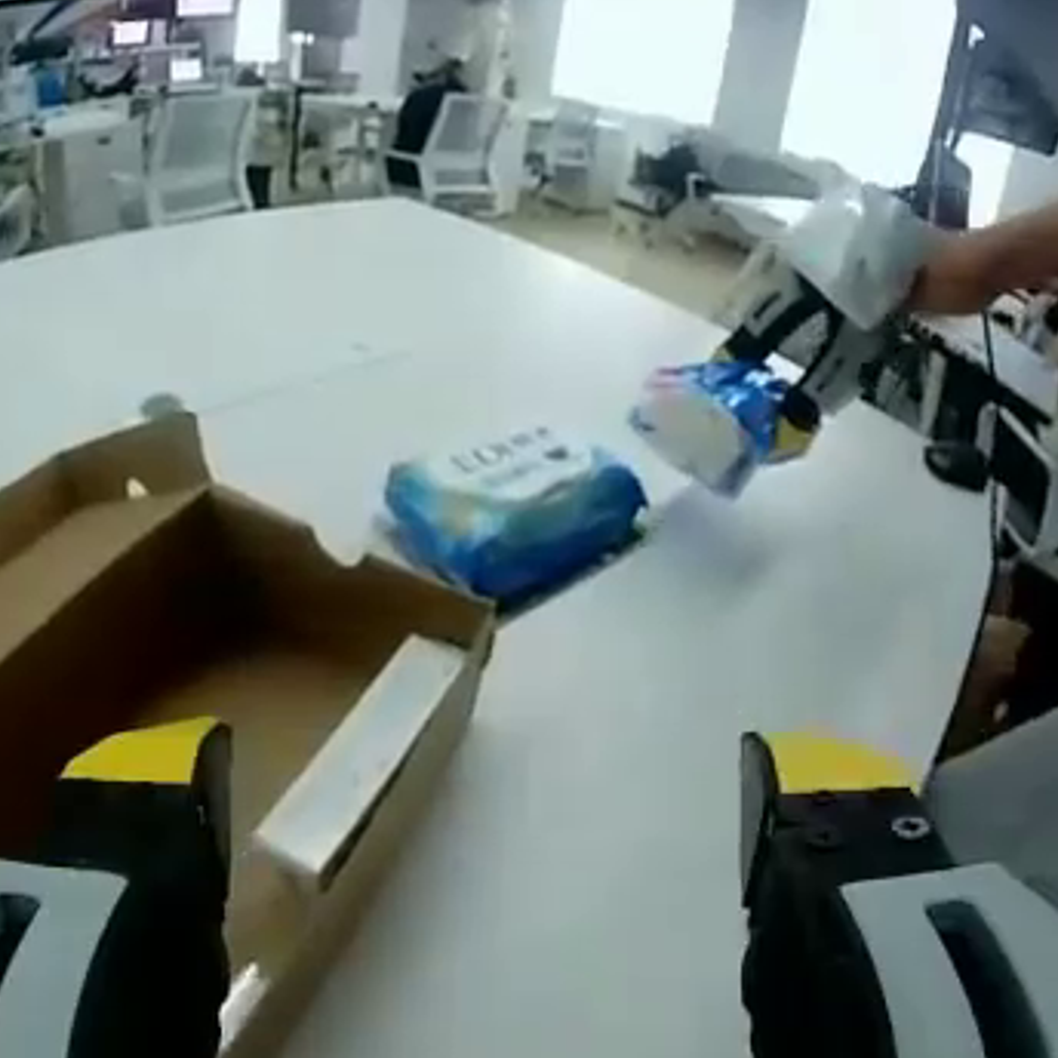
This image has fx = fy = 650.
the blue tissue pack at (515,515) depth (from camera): 356 millimeters
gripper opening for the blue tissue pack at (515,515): 96 millimeters
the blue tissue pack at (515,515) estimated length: 156 millimeters
